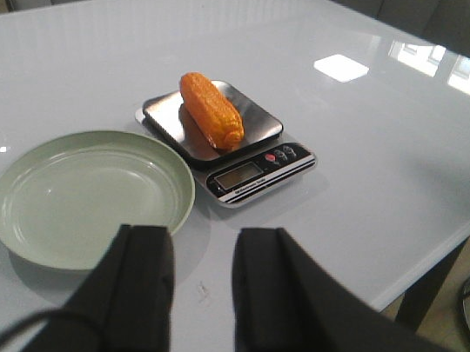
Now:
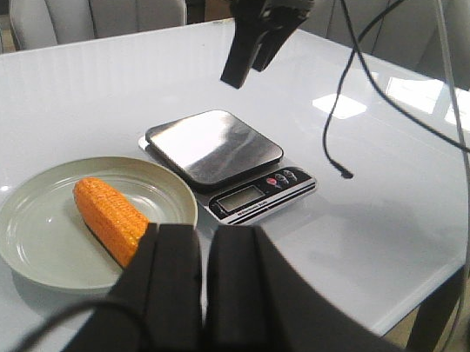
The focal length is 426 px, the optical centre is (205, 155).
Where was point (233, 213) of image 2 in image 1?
[231, 191]
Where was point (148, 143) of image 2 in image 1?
[144, 116]
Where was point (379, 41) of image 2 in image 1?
[385, 5]
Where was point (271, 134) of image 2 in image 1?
[270, 105]
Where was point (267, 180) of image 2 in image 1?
[266, 156]
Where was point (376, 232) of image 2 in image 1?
[374, 210]
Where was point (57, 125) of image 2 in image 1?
[52, 95]
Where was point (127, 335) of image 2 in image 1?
on the gripper
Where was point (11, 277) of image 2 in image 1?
[9, 257]
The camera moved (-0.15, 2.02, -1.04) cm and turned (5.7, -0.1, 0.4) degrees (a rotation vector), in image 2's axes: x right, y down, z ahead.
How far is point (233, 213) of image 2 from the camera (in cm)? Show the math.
Same point in image 1: (231, 191)
Lens distortion: small
Corrected for the turn = (231, 191) rotated by (-5.7, 0.1, -0.4) degrees = (233, 234)
Parallax in y = 234 − 213 = 21 px
Pixels from centre = 234 − 155 = 79 px
Depth = (focal length × move down − pixels from centre × move ahead) ÷ parallax = (426 × 2.02 − 79 × (-1.04)) ÷ 21 = (860.52 − (-82.16)) ÷ 21 = 942.68 ÷ 21 = 44.9 cm
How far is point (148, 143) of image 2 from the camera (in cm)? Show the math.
Same point in image 1: (144, 116)
Lens distortion: small
Corrected for the turn = (144, 116) rotated by (-5.7, 0.1, -0.4) degrees = (145, 159)
Parallax in y = 159 − 143 = 16 px
Pixels from centre = 159 − 155 = 4 px
Depth = (focal length × move down − pixels from centre × move ahead) ÷ parallax = (426 × 2.02 − 4 × (-1.04)) ÷ 16 = (860.52 − (-4.16)) ÷ 16 = 864.68 ÷ 16 = 54.0 cm
